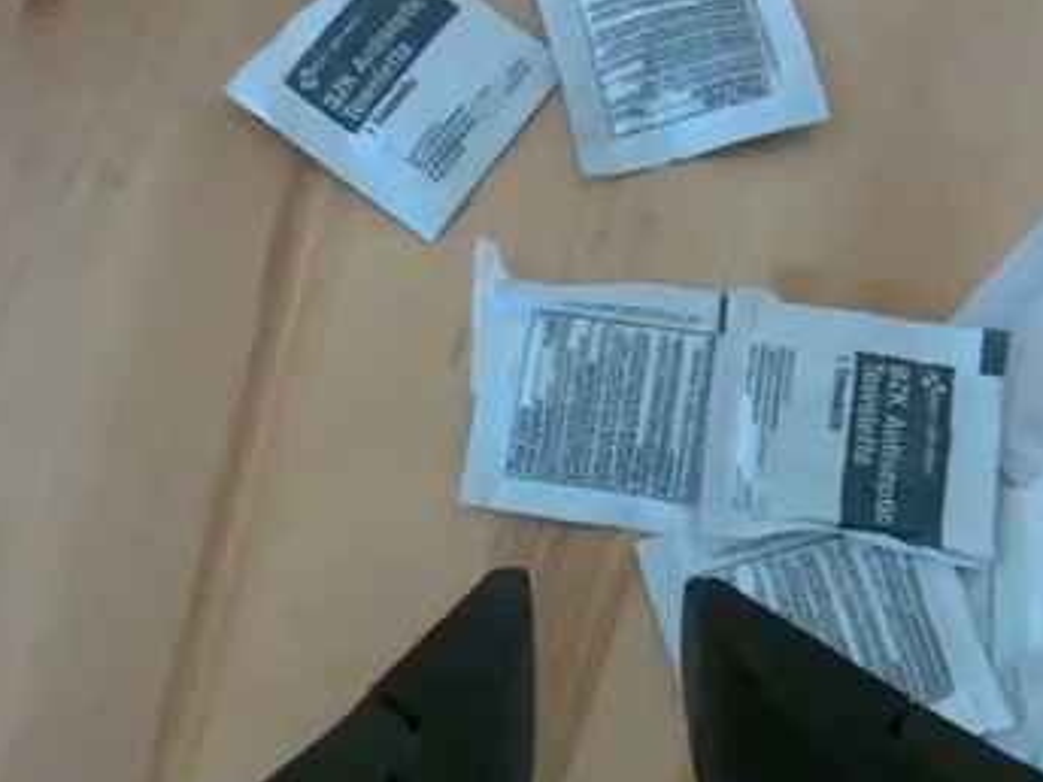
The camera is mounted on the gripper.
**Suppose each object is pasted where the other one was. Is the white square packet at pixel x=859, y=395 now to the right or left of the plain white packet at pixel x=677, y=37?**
left

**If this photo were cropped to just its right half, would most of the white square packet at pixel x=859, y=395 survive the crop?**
yes

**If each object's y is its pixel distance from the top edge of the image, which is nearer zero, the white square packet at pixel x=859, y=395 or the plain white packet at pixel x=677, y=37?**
the plain white packet

